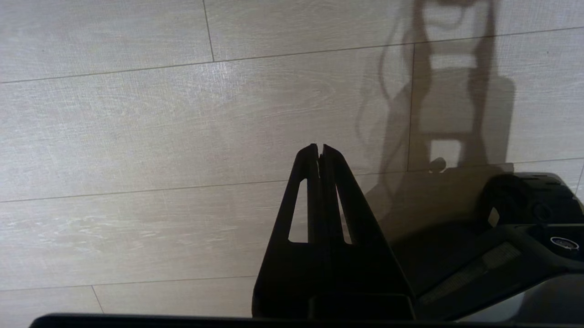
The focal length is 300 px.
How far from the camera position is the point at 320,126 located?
46.2 centimetres

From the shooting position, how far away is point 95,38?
16.57 inches

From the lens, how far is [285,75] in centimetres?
43.5

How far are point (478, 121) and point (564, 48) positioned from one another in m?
0.141

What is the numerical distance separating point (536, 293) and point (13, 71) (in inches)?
28.00

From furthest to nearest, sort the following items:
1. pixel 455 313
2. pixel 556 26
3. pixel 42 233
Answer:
pixel 42 233 > pixel 556 26 > pixel 455 313

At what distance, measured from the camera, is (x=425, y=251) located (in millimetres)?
474

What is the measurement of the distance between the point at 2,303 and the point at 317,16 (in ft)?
2.741

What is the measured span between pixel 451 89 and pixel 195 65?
37.9cm

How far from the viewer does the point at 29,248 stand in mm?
560

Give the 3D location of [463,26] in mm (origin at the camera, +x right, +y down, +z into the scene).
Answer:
(234, -192, 406)

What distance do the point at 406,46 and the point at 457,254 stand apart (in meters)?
0.284

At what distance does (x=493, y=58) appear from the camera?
1.381 feet

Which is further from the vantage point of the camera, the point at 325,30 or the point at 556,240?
the point at 325,30

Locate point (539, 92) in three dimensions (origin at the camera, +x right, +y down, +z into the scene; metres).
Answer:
(0.366, -0.109, 0.437)

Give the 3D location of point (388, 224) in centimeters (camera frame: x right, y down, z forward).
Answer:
(16.8, 10.4, 52.5)

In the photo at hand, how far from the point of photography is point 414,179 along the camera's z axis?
0.493 meters

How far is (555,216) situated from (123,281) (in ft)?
2.345

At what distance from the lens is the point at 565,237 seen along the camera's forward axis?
30.9 cm

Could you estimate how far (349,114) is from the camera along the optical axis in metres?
0.455

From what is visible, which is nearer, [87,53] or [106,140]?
[87,53]

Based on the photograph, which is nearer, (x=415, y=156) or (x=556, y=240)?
(x=556, y=240)

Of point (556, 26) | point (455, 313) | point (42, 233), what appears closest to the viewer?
point (455, 313)
